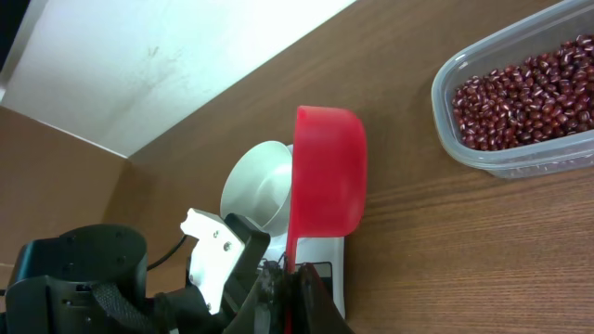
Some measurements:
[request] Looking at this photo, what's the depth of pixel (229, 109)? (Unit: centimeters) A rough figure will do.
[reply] 69 centimeters
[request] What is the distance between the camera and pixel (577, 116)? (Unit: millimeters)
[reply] 206 millimeters
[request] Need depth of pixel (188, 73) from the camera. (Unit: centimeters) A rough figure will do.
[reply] 72 centimeters
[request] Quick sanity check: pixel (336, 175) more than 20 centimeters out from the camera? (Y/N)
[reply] N
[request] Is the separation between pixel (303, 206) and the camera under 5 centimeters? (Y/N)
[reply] N
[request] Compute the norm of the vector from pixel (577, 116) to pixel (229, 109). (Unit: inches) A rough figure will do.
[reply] 24 inches
